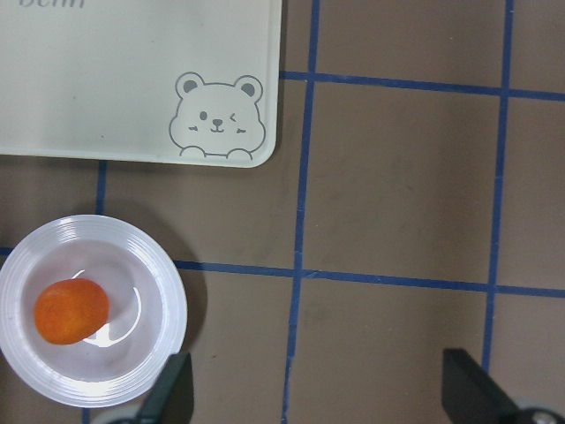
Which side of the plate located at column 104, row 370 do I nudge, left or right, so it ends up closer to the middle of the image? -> left
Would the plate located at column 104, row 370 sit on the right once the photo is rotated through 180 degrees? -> yes
